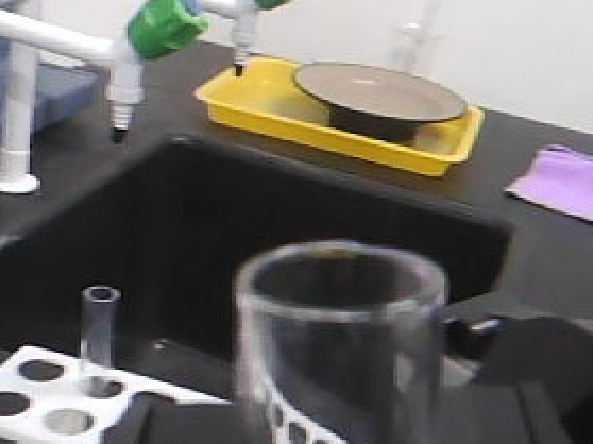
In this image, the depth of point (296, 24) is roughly 152 cm.
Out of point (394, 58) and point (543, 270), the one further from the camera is point (394, 58).
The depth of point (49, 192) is 97 cm.
